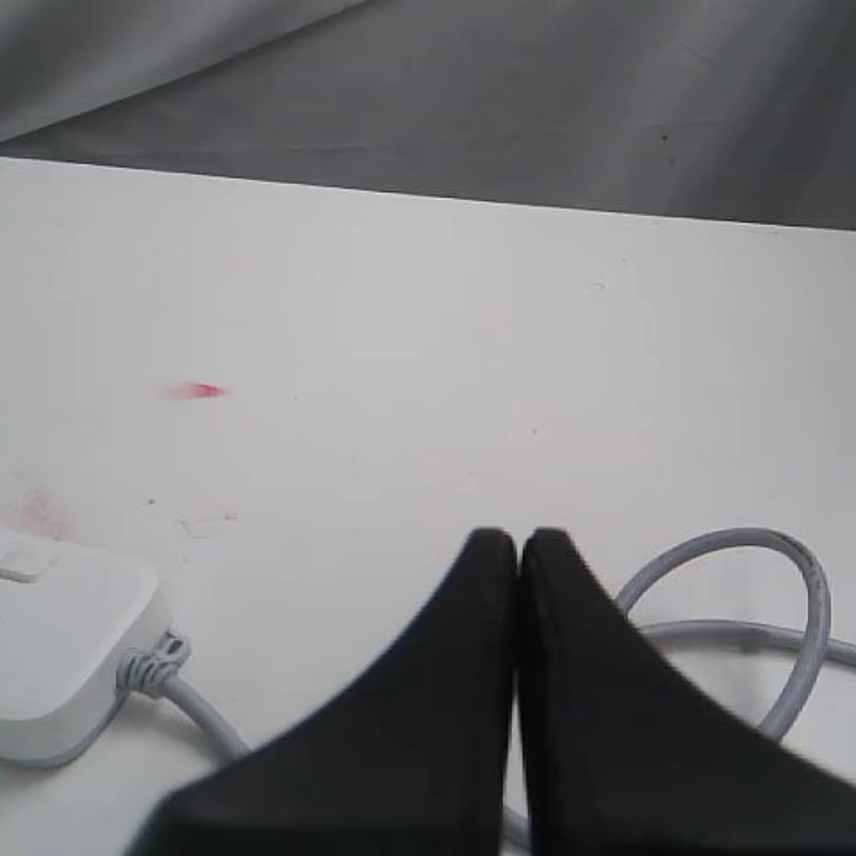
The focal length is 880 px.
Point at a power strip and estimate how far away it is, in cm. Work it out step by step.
Location: (41, 616)
Edges: (13, 759), (59, 543)
Size in the image = sqrt((59 - 13)^2 + (759 - 543)^2) = 221 px
Real size: about 7.2 cm
Depth = focal length * real size / size in the image = 880 * 7.2 / 221 = 28.7 cm
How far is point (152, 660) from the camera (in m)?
0.299
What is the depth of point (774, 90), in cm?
116.3
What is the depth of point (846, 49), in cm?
112.7
